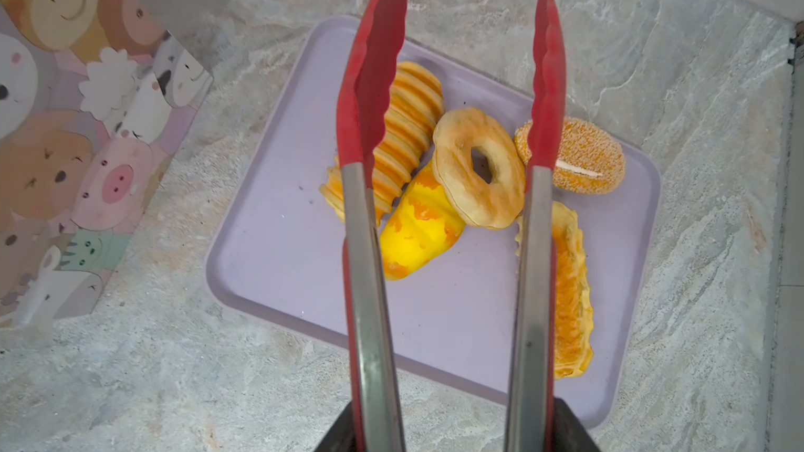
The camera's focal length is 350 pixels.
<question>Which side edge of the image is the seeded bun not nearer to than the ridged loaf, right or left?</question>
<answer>left</answer>
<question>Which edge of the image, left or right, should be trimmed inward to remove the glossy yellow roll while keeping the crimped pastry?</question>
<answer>left</answer>
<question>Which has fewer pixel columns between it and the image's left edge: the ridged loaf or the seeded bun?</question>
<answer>the ridged loaf</answer>
